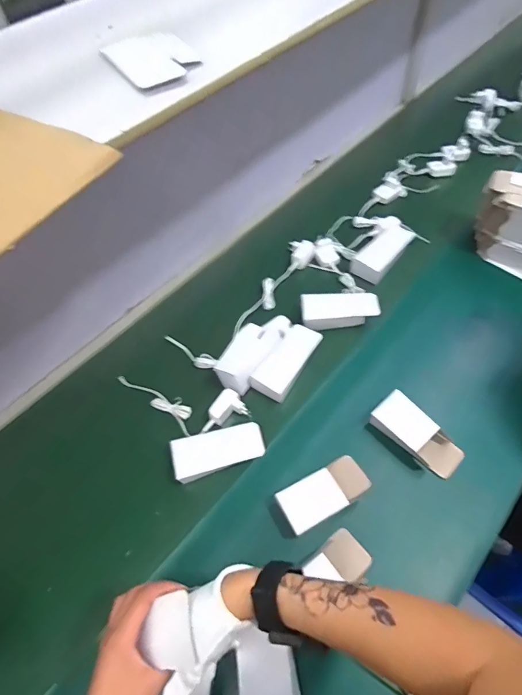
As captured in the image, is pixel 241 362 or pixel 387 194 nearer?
pixel 241 362

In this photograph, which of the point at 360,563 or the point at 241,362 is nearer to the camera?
the point at 360,563

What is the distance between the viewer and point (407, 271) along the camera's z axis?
0.867 metres

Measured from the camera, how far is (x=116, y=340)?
87.9 cm

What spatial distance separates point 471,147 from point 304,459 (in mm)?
964

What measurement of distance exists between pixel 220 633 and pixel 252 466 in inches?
12.87

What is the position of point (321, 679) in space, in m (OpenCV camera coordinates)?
(0.077, 0.425, 0.520)

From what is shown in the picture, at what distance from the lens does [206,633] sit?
359 mm

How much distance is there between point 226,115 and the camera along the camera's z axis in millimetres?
724

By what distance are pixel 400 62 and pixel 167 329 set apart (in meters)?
1.015

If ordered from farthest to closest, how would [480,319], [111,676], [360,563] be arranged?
[480,319], [360,563], [111,676]

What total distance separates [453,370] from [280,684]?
0.559 meters

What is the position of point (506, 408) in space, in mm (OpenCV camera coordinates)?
(419, 105, 696)

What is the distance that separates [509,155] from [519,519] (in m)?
0.907

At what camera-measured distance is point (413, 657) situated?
0.961ft

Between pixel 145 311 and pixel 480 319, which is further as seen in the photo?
pixel 145 311

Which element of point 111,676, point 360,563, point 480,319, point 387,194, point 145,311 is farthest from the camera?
point 387,194

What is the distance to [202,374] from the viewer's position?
99.2 centimetres

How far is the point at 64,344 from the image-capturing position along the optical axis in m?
0.799

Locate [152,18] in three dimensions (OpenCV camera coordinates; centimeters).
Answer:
(-16.4, -49.7, 61.5)

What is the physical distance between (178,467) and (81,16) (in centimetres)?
69.2

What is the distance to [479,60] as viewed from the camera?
1.380 m

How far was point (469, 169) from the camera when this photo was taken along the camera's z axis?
3.494 feet
